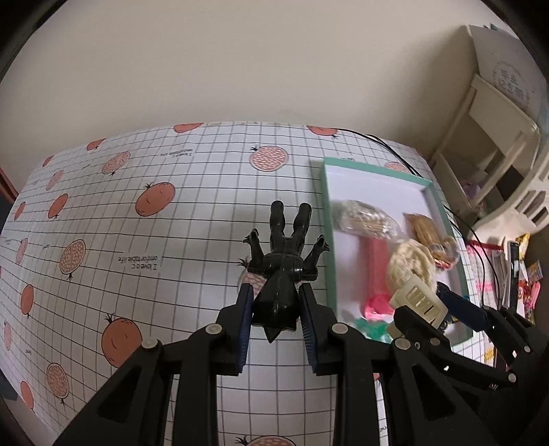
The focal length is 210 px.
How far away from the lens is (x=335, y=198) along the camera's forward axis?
0.30 m

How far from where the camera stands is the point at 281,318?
10.0 cm

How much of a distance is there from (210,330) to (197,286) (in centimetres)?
16.4

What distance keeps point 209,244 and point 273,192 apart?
118 mm

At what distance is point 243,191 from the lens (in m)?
0.30

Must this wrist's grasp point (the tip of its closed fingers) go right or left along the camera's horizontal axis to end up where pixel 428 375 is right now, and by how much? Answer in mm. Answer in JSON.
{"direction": "right", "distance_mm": 54}

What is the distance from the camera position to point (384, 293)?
0.20 m

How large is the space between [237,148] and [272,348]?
0.32 metres

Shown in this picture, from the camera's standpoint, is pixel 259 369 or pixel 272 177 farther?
pixel 272 177

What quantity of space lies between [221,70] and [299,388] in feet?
1.76

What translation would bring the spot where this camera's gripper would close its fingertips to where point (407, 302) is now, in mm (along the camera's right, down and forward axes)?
(110, 20, 11)

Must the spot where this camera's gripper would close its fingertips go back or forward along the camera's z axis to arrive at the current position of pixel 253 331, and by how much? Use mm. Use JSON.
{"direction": "forward", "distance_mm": 78}

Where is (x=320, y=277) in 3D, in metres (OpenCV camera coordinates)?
(0.056, 0.049, 0.243)

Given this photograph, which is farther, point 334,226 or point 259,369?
point 334,226

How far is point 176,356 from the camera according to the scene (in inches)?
2.61

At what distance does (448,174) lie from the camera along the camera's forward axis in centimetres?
39.0

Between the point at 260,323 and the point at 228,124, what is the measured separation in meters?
0.41

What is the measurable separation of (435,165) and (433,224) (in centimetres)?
33.9

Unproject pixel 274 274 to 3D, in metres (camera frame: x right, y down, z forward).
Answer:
(0.000, 0.022, 0.116)

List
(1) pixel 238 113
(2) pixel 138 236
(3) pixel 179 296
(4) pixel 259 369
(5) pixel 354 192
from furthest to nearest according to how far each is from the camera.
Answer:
(1) pixel 238 113
(5) pixel 354 192
(2) pixel 138 236
(3) pixel 179 296
(4) pixel 259 369

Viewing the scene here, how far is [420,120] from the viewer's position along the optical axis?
0.38 metres

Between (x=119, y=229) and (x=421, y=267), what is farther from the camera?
(x=119, y=229)

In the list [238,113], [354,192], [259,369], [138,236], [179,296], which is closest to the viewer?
[259,369]

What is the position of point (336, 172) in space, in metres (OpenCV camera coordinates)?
(0.103, -0.104, 0.325)

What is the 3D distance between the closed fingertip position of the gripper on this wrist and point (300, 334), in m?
0.11

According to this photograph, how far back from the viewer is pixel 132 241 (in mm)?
249

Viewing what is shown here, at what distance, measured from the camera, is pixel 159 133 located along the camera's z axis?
373 mm
